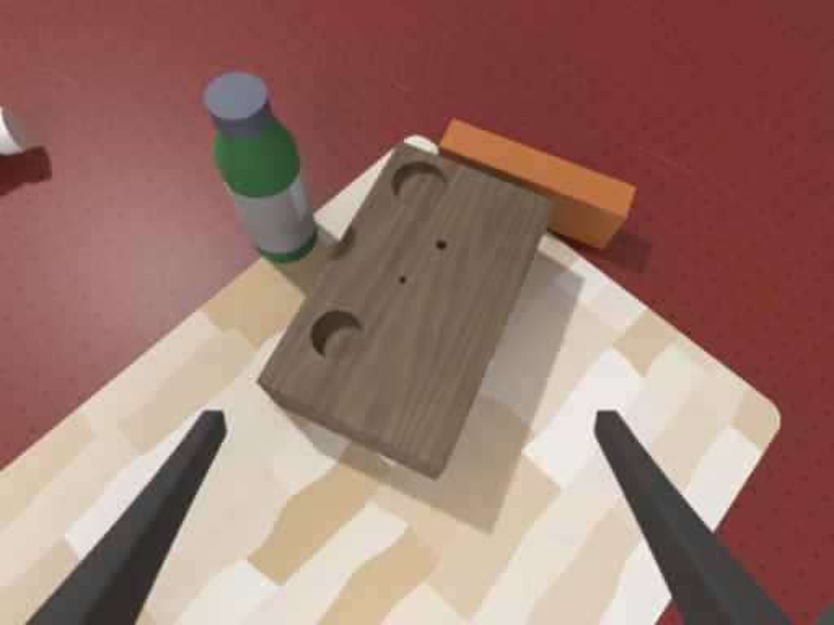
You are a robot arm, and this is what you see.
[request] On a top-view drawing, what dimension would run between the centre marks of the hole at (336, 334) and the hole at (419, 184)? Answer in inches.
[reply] 4.4 inches
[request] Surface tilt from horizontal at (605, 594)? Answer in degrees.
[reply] 0 deg
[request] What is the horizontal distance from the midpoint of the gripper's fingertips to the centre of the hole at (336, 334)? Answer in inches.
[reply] 3.2 inches
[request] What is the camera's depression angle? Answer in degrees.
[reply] 67 deg
